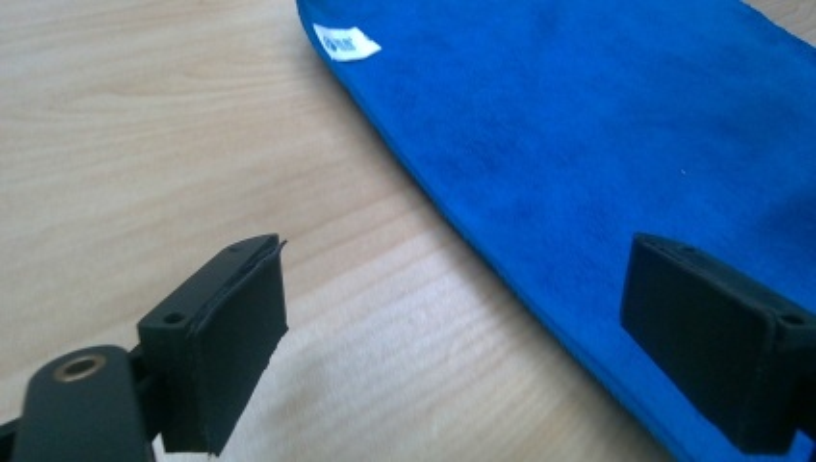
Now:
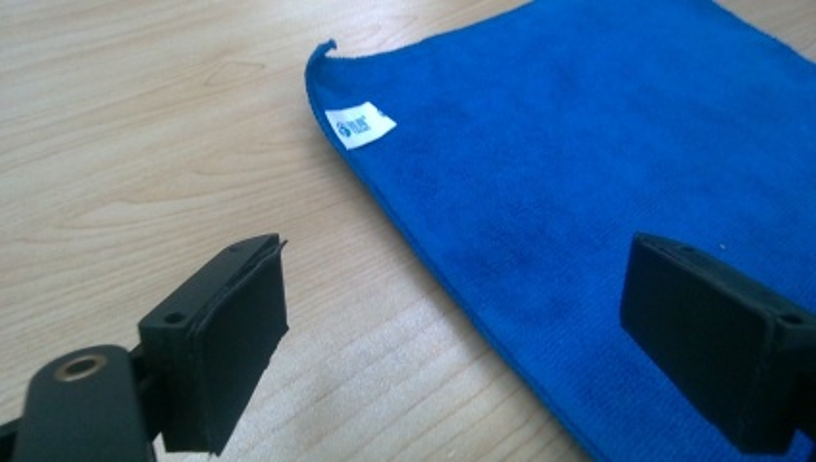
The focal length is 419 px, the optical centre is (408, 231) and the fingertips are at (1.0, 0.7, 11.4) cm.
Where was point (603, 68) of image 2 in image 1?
[580, 17]
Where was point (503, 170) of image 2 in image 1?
[480, 92]
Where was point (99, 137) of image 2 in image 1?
[93, 38]
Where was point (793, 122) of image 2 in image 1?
[758, 75]
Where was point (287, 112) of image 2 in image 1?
[277, 32]
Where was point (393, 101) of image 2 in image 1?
[380, 28]
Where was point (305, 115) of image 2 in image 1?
[294, 35]
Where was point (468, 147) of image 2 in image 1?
[448, 72]
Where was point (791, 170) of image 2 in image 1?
[752, 115]
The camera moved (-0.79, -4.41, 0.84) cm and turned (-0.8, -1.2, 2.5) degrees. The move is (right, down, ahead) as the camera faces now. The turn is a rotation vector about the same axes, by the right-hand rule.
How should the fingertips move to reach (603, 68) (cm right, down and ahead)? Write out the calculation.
In image 1: (580, 17)
Lens distortion: small
Corrected for the turn = (580, 17) rotated by (0.8, 1.2, -2.5) degrees = (582, 0)
Disparity in y = 0 - 68 = -68 px
Pixels from centre = 0 - 231 = -231 px
Depth = (focal length * move down - pixels from centre * move ahead) / disparity = (419 * (-4.41) - (-231) * 0.84) / (-68) = (-1847.79 - (-194.04)) / (-68) = -1653.75 / (-68) = 24.3 cm
Right of the camera = (x - centre x) * depth / focal length = (603 - 408) * 24.3 / 419 = 11.3 cm
Down from the camera = (y - centre y) * depth / focal length = (68 - 231) * 24.3 / 419 = -9.5 cm
Offset = (right, down, depth) - fingertips = (11.3, -9.5, 24.3) - (1.0, 0.7, 11.4) = (10.3, -10.2, 12.9) cm
Would the fingertips close on that exact spot? no
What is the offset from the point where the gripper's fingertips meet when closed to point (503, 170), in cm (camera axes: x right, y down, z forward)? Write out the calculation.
In image 1: (480, 92)
Lens distortion: small
Corrected for the turn = (480, 92) rotated by (0.8, 1.2, -2.5) degrees = (483, 82)
Disparity in y = 82 - 170 = -88 px
Pixels from centre = 82 - 231 = -149 px
Depth = (focal length * move down - pixels from centre * move ahead) / disparity = (419 * (-4.41) - (-149) * 0.84) / (-88) = (-1847.79 - (-125.16)) / (-88) = -1722.63 / (-88) = 19.6 cm
Right of the camera = (x - centre x) * depth / focal length = (503 - 408) * 19.6 / 419 = 4.4 cm
Down from the camera = (y - centre y) * depth / focal length = (170 - 231) * 19.6 / 419 = -2.9 cm
Offset = (right, down, depth) - fingertips = (4.4, -2.9, 19.6) - (1.0, 0.7, 11.4) = (3.4, -3.6, 8.2) cm
Would the fingertips close on that exact spot? no
